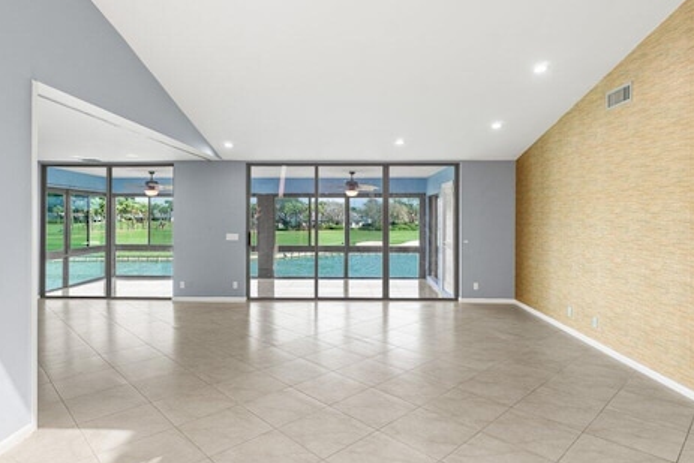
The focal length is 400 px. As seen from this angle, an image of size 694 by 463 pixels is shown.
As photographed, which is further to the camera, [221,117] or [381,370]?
[221,117]

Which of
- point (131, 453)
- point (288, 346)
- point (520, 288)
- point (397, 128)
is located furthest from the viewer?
point (520, 288)

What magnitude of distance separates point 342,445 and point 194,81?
13.2ft

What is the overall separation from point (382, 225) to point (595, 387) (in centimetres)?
443

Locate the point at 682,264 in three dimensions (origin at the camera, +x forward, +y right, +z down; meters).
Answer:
(3.52, 2.91, 0.28)

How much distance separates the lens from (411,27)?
12.1 feet

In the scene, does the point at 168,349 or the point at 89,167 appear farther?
the point at 89,167

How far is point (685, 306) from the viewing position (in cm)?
349

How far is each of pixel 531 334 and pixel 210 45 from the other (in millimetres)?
5117

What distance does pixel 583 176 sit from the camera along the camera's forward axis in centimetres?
501

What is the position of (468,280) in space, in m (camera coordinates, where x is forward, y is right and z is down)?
(7.19, 2.16, 0.88)

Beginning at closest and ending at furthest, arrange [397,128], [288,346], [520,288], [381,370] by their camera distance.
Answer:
1. [381,370]
2. [288,346]
3. [397,128]
4. [520,288]

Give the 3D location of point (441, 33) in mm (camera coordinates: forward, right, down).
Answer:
(3750, 888, -1867)

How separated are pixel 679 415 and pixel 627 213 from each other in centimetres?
198

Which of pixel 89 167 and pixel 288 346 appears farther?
pixel 89 167

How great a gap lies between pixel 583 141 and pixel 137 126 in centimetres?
519

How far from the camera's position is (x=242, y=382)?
3.64 meters

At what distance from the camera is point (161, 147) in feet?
18.7

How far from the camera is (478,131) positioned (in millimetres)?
5878

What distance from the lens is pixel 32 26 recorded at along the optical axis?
8.74 ft

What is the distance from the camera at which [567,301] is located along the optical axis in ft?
17.9

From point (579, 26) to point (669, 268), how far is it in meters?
2.36

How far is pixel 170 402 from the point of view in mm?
3235
